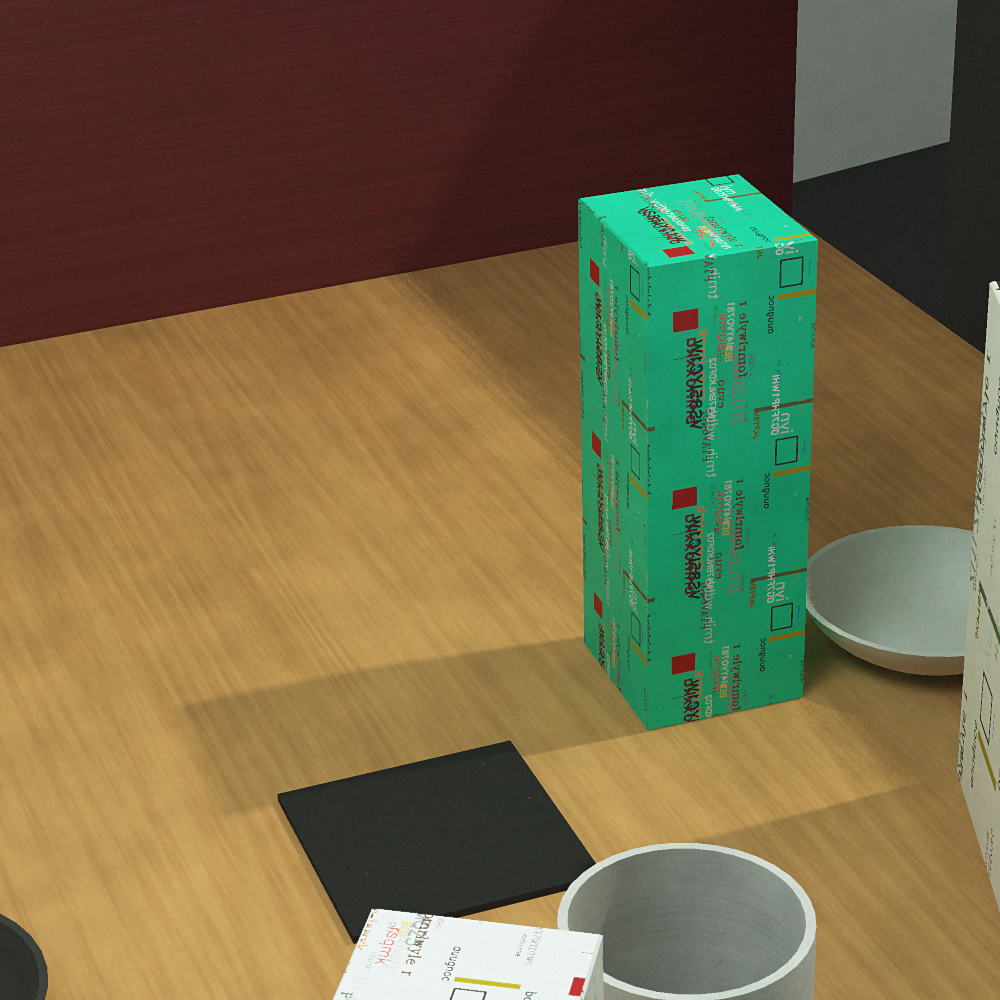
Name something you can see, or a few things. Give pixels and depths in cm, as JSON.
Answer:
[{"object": "tile", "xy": [436, 837], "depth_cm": 97.9}]

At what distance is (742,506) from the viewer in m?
1.01

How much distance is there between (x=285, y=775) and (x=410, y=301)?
46.6cm

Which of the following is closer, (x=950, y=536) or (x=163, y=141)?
(x=950, y=536)

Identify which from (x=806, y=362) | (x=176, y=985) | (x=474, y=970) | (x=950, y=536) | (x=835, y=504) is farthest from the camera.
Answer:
(x=835, y=504)

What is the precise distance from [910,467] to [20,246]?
48.6cm

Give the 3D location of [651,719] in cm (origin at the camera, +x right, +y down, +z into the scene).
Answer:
(6.1, 8.9, 104.4)

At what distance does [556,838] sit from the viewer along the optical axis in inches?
38.46

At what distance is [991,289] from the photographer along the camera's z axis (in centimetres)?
91.3

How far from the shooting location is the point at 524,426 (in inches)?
50.93

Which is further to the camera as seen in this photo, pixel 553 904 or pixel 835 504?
pixel 835 504

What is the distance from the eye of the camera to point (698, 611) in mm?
1027

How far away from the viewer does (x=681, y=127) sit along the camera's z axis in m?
1.50

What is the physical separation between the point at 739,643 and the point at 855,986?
182 millimetres

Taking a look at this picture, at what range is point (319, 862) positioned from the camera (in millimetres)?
967

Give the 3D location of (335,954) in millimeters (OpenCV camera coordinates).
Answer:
(-59, 162, 924)

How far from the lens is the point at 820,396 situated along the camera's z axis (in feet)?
4.31

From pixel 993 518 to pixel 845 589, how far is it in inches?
8.00
